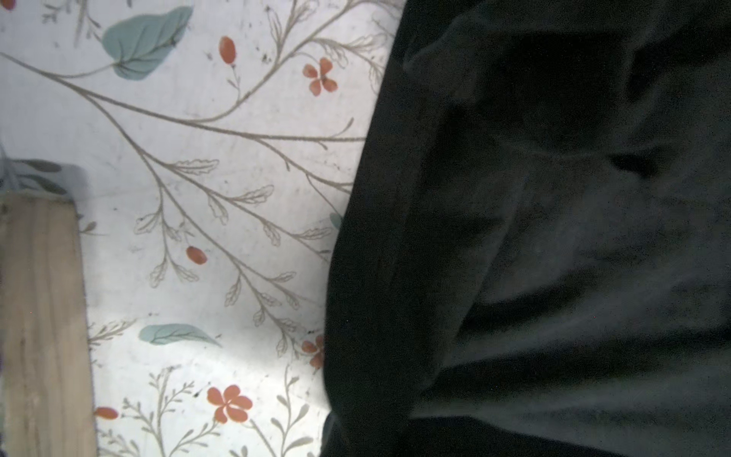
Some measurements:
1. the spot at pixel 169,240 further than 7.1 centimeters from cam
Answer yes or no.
yes
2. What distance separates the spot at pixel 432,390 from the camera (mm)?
117 millimeters
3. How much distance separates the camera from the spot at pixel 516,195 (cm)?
9.2 centimeters
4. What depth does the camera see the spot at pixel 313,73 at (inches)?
3.7 inches
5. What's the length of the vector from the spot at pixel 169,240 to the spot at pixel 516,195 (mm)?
132 millimeters
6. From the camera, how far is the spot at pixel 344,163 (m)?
0.101 meters
